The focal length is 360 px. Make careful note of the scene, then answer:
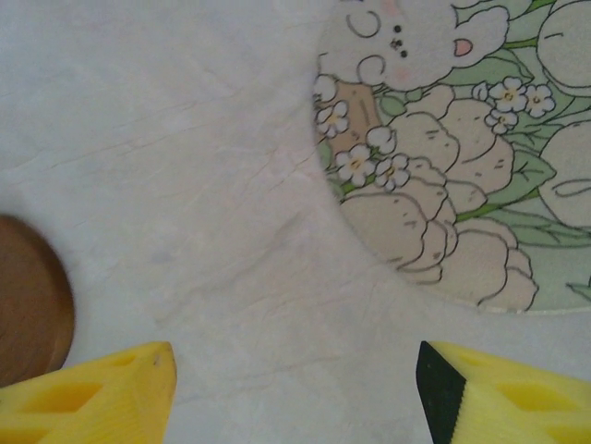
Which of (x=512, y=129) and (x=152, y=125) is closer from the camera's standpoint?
(x=512, y=129)

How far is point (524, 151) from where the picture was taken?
0.503 feet

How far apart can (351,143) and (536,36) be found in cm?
8.7

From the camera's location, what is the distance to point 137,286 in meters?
0.19

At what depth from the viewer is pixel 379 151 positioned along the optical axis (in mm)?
163

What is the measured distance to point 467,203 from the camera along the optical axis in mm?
158

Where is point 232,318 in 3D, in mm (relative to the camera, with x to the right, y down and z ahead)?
(-29, 48, 181)

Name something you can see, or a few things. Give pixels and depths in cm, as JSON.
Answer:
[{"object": "flower-and-bunny coaster", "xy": [462, 166], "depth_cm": 15.8}]

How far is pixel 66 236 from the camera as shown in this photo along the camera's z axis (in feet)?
0.64

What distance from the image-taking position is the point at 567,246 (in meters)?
0.15

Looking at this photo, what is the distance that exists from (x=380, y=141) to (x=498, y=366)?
0.11m

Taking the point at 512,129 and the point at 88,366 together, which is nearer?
the point at 88,366

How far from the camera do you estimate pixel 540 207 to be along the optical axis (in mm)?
153

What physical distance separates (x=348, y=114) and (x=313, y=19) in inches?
1.87

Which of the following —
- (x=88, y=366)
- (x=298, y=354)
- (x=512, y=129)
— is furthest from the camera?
(x=298, y=354)

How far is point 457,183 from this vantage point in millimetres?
159

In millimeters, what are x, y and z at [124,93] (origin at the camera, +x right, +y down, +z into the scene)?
(-86, -67, 186)

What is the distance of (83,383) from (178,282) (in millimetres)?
116
